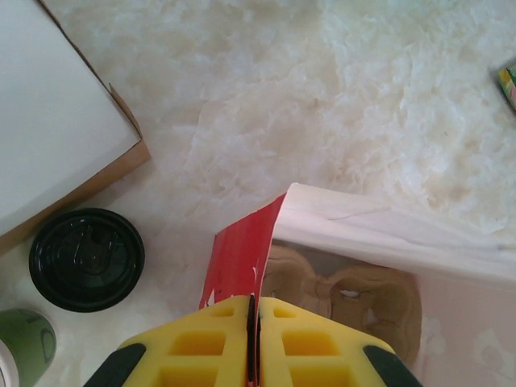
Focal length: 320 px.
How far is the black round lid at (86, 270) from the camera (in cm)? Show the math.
True size ≈ 8.9 cm
Edges: (86, 209), (86, 311)
Size in the image = 311 - 209 = 102 px
Distance = focal length × true size / size in the image = 320 × 8.9 / 102 = 27.9 cm
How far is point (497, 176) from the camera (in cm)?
40.9
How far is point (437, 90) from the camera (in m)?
0.41
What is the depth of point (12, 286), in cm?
28.5
